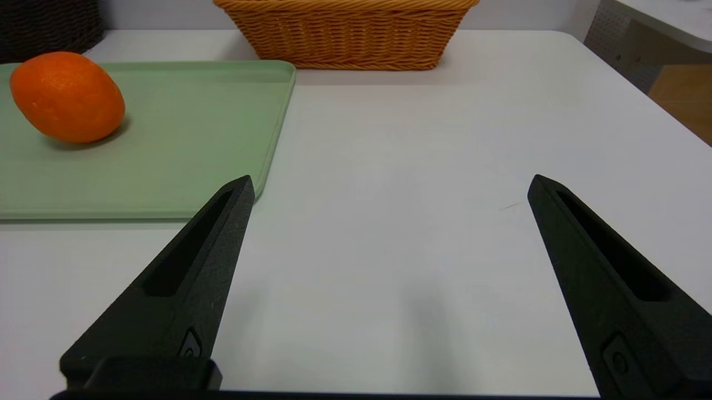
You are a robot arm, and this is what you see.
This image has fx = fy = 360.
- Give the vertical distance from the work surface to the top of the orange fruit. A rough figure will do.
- It reaches 73 millimeters.
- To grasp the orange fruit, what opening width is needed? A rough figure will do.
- About 71 millimeters across.
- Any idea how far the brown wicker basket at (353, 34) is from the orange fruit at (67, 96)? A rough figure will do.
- 280 millimeters
